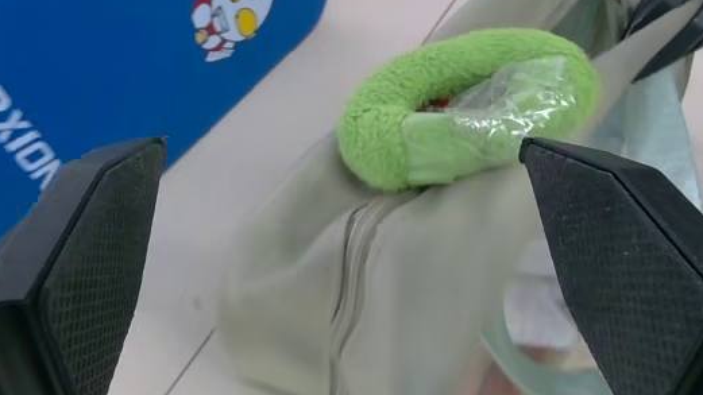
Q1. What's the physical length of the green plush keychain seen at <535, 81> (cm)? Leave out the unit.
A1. 8.1

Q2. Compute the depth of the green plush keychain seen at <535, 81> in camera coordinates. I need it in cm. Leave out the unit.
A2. 15.6

